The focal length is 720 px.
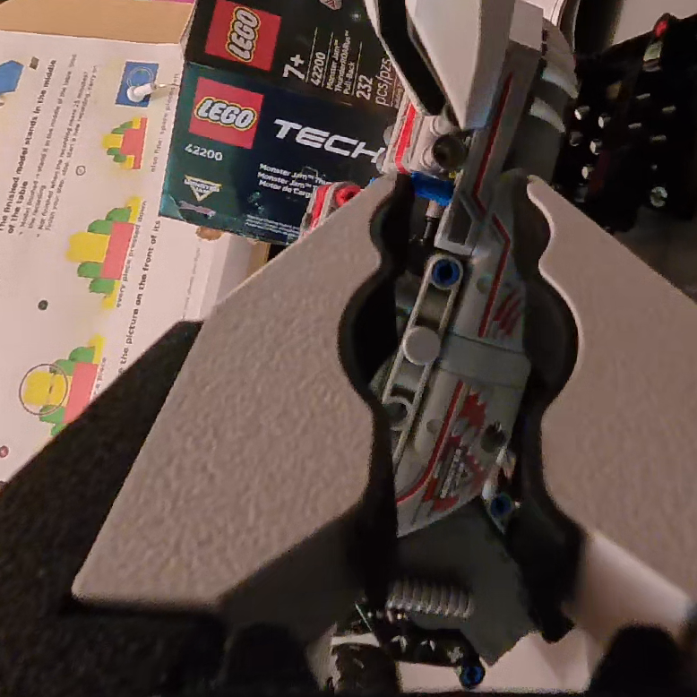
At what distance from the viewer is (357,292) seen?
0.102 meters

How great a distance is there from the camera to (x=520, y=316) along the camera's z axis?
0.155 m

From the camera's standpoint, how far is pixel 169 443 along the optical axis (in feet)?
0.277

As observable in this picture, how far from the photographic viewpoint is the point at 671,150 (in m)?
0.167

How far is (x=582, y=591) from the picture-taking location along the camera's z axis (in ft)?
0.235

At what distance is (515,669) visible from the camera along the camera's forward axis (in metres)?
0.227

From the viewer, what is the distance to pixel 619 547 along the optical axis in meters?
0.067

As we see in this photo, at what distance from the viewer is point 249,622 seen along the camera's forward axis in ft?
0.227
